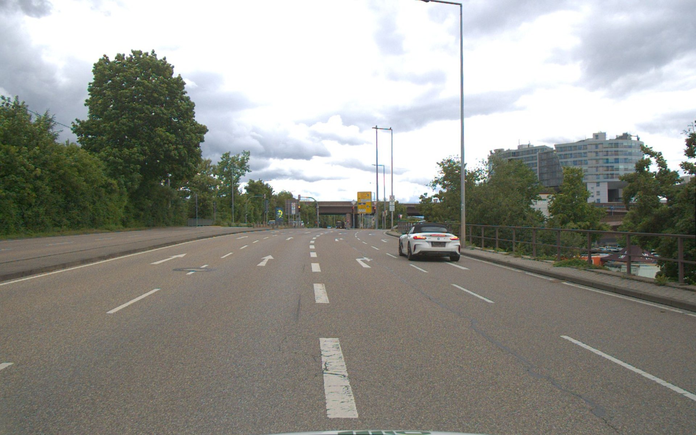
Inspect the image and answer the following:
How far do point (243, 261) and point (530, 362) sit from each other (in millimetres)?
14357

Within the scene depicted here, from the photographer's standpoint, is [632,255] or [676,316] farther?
[632,255]

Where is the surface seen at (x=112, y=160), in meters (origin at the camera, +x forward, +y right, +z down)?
(50.64, -20.84, -4.45)

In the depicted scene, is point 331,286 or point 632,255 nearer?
point 331,286

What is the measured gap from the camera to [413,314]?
30.8 ft

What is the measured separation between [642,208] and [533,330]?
28.5 feet

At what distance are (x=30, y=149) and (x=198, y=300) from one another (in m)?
31.1

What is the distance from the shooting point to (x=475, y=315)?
30.9ft

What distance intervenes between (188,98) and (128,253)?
37.8m

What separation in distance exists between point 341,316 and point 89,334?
139 inches

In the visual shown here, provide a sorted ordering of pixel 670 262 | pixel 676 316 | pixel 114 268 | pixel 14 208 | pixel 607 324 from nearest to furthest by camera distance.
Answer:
pixel 607 324 → pixel 676 316 → pixel 670 262 → pixel 114 268 → pixel 14 208

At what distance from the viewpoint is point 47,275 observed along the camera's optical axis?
14.1 meters

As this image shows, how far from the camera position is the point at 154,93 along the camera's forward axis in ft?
173

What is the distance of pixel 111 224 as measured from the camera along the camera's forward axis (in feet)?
156

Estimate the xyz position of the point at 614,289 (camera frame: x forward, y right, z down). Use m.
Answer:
(13.06, 5.82, 1.61)

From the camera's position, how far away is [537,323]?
8.75 meters

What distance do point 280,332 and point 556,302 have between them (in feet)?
19.3

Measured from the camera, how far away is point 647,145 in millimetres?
15047

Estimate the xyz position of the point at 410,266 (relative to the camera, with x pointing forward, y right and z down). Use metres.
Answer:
(18.60, 1.80, 1.60)

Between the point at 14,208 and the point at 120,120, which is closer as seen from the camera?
the point at 14,208

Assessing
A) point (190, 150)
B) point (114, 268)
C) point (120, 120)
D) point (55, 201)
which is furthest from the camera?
point (190, 150)

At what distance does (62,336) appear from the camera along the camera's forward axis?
7295mm

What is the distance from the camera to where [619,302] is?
438 inches
